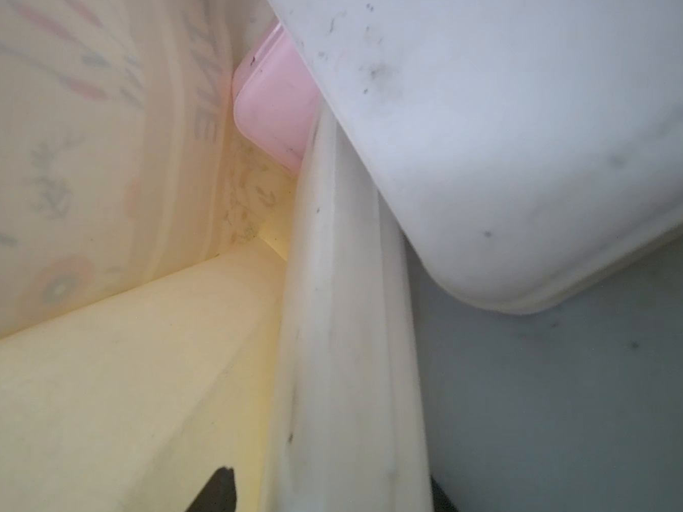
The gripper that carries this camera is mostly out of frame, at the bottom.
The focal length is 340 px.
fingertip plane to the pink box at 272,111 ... 11.4 centimeters
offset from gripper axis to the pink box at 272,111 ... left: 2.4 centimeters; up: 8.7 centimeters
